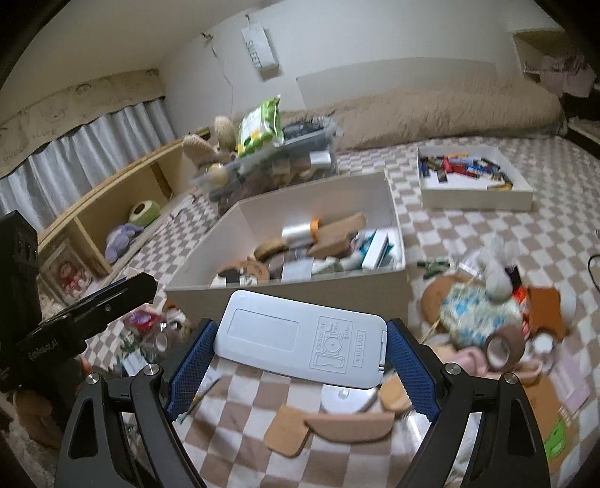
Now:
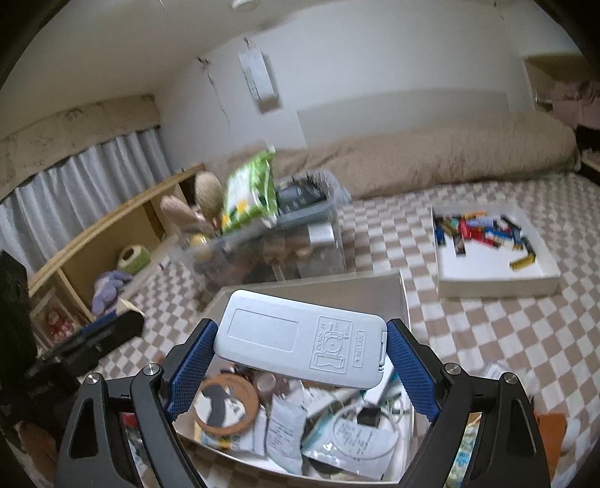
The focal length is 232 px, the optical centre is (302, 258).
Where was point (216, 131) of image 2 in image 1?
[220, 97]
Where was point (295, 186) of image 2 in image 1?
[298, 124]
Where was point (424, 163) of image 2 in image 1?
[412, 117]
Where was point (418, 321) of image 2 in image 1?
[406, 222]
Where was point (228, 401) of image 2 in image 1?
[242, 277]
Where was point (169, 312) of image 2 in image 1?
[181, 246]
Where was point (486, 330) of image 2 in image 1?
[468, 228]
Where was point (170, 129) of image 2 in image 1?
[175, 99]
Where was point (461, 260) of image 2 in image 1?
[443, 185]
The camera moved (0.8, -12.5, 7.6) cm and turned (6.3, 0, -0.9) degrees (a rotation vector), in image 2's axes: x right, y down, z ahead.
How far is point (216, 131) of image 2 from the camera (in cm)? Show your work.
Match in image 1: (220, 97)
Lens distortion: too large to triangulate
Estimated depth ≈ 109.8 cm
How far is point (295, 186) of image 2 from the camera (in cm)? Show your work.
Match in image 1: (298, 124)
Lens distortion: too large to triangulate
Estimated depth ≈ 45.8 cm
